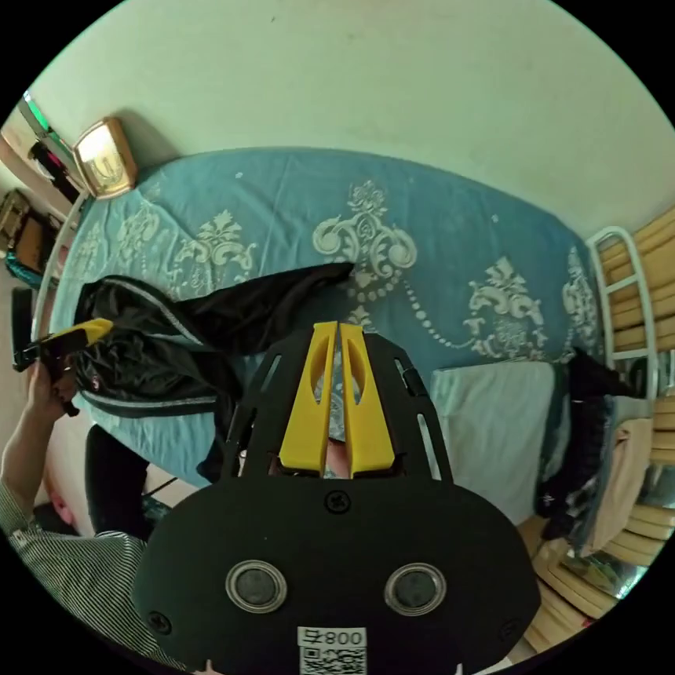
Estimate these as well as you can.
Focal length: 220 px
- From the camera, how far is the surface at (501,494) in cm?
= 37.3
- Tell me the distance from the viewpoint to the surface at (237,374). (in cm)
= 47.2
- Between the surface at (446,399) and the surface at (434,178), how much farther out is the latter in cm?
= 11.5
- Depth to the surface at (249,217), please. (in cm)
= 52.5
- Depth estimate for the surface at (346,241), please. (in cm)
= 51.3
